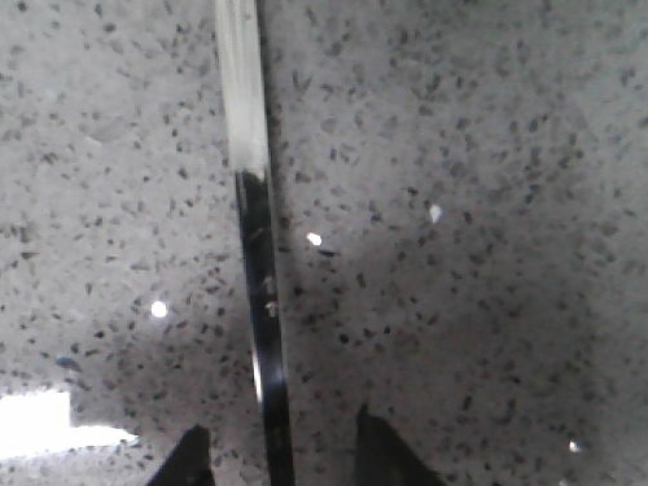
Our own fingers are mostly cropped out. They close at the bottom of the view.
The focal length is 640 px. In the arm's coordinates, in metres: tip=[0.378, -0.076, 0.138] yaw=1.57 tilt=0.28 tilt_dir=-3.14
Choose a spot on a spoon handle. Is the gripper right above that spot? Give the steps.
Spoon handle: at (261, 305)
Going straight down, the gripper lands at: (289, 429)
Gap right in the image ≈ -0.006 m
Gap up in the image ≈ 0.028 m
Image right, in the arm's axes = (cos(yaw), sin(yaw)) = (cos(1.57), sin(1.57)) = (0.001, 1.000)
Image up, in the arm's axes = (-sin(yaw), cos(yaw)) = (-1.000, 0.001)
Move = gap right × image right + gap up × image up = -0.006 × (0.001, 1.000) + 0.028 × (-1.000, 0.001) = (-0.028, -0.006) m
Goal = tip + move = (0.378, -0.076) + (-0.028, -0.006) = (0.350, -0.082) m
Length of the move = √((-0.028)² + (-0.006)²) = 0.029 m
Lined up (within 0.02 m)? 0.029 ≥ 0.02, so no
